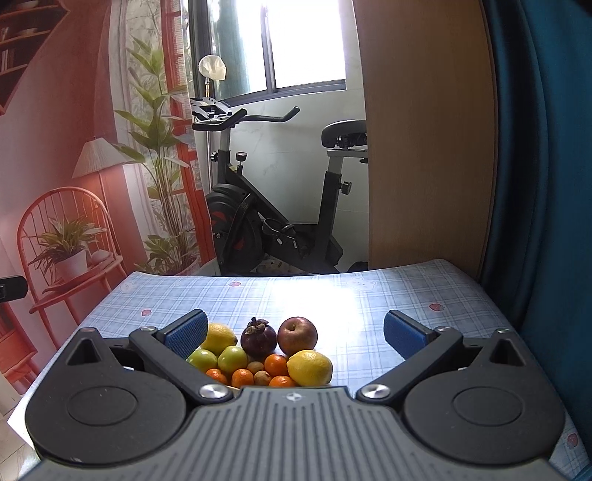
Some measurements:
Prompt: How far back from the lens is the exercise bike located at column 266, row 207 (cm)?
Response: It's 123.7 cm away.

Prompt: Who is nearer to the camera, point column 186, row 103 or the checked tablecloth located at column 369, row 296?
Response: the checked tablecloth located at column 369, row 296

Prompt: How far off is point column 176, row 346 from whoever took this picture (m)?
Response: Estimated at 0.096 m.

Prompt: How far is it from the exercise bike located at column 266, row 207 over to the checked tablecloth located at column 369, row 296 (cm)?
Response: Just about 80.5 cm.

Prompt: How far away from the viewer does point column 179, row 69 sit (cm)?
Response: About 98.0 cm from the camera.

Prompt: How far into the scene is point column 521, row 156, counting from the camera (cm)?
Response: 40.1 cm, roughly.

